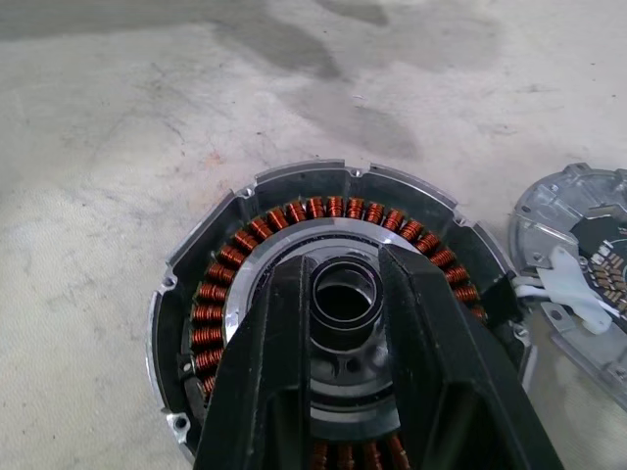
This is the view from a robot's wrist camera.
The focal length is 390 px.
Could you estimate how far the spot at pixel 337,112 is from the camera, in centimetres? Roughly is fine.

Roughly 16 centimetres.

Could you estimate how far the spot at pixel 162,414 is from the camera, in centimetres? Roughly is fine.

Roughly 9 centimetres.

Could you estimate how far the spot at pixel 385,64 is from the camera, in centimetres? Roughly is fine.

Roughly 18 centimetres.

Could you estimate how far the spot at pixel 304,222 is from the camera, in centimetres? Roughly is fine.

Roughly 11 centimetres.

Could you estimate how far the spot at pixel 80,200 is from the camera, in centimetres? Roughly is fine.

Roughly 13 centimetres.

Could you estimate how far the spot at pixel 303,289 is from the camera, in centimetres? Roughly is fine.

Roughly 8 centimetres.

